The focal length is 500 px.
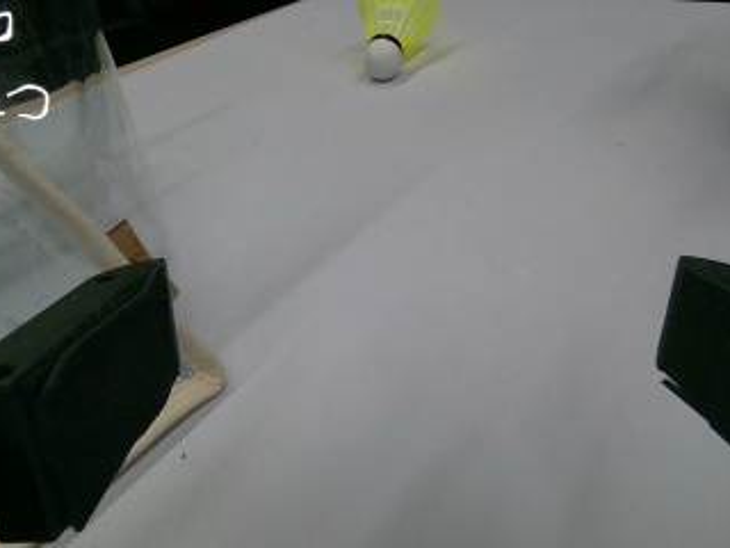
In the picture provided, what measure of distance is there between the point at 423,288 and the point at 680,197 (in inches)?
5.26

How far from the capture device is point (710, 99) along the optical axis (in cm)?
29.2

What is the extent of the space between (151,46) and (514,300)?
1327mm

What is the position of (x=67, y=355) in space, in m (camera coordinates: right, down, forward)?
(-0.038, 0.010, 0.064)

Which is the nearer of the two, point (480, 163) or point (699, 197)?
point (699, 197)

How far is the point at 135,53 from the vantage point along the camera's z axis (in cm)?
120.5

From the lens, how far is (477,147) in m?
0.28

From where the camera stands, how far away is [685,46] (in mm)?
358

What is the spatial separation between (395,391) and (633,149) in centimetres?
19.6

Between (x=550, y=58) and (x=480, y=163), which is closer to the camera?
(x=480, y=163)

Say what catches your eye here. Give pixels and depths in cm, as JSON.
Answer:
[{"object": "shuttlecock", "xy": [398, 28], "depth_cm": 35.0}]

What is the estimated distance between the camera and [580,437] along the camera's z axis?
14.3cm

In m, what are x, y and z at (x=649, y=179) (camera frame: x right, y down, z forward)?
(0.140, -0.047, 0.238)

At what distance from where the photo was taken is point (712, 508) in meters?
0.12

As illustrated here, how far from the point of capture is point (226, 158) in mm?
293

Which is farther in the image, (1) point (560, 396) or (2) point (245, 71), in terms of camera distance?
(2) point (245, 71)

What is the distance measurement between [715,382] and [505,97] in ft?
0.95

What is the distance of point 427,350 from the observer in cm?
17.4
